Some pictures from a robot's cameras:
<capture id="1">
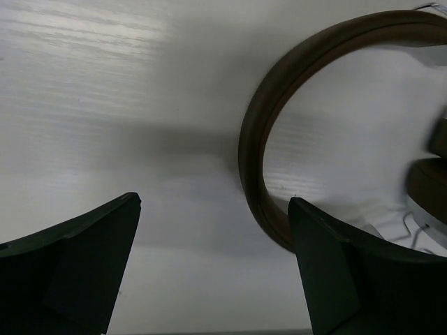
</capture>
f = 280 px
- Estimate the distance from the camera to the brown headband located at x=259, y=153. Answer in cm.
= 15.1
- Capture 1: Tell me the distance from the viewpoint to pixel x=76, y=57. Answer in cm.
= 13.8
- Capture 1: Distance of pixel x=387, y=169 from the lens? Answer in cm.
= 19.3
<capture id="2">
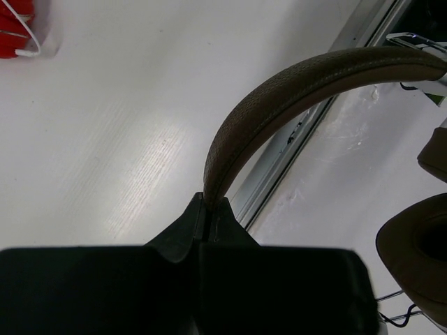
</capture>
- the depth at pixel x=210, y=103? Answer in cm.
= 36.1
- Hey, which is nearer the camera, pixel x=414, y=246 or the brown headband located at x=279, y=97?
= brown headband located at x=279, y=97
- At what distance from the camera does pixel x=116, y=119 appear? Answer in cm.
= 35.6
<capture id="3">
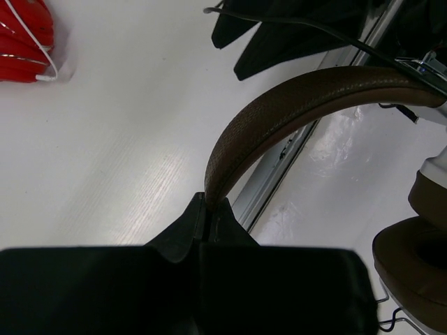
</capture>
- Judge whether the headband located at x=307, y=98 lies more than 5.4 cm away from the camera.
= yep
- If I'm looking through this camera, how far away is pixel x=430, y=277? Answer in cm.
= 14.4
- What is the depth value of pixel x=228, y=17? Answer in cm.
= 17.7
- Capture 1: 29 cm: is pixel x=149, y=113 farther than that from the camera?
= nope
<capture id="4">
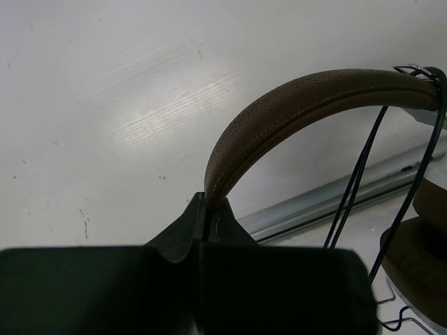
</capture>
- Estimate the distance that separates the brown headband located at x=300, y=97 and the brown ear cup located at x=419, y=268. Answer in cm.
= 12.7
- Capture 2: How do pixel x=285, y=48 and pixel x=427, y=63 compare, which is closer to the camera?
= pixel x=427, y=63
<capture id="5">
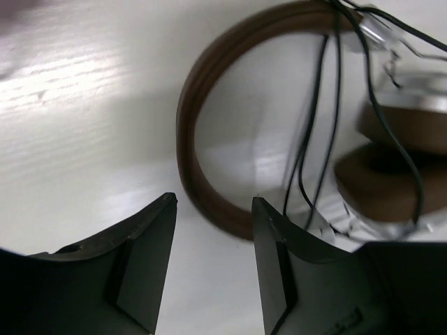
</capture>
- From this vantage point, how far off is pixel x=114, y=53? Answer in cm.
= 15.5
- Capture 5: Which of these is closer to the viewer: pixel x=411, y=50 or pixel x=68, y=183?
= pixel x=68, y=183
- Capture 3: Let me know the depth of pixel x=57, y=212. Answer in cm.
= 38.9
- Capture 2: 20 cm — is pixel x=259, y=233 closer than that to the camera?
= nope
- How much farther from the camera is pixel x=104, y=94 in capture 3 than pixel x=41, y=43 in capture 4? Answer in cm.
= 9.1
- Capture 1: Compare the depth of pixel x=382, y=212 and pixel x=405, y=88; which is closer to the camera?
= pixel x=405, y=88
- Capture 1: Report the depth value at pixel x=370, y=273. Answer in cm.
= 6.7
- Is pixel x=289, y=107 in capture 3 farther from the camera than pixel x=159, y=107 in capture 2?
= nope
